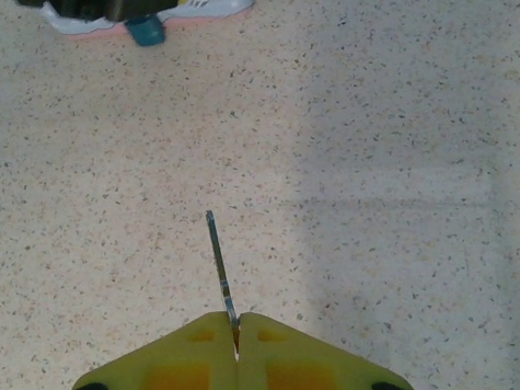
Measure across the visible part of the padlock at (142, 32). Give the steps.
Physical span ≈ 2.5 cm
Opposite edges: (131, 35), (162, 27)
Span in the image = √((162 − 131)² + (35 − 27)²) = 32 px
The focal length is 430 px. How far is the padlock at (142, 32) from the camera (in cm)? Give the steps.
Depth = focal length × physical span / span in the image = 430 × 2.5 / 32 = 33.6 cm
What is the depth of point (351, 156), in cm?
27.8
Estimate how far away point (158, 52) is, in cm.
33.9
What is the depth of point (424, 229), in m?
0.255
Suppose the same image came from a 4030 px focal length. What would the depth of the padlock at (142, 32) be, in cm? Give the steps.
Depth = focal length × physical span / span in the image = 4030 × 2.5 / 32 = 314.8 cm
